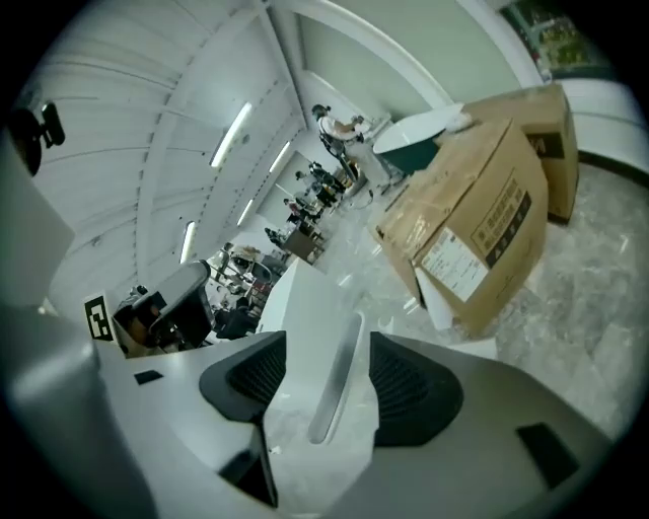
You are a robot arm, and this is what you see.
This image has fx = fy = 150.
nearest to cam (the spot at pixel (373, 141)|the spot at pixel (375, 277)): The spot at pixel (375, 277)
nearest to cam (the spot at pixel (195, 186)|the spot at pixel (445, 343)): The spot at pixel (445, 343)
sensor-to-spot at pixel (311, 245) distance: 298 cm
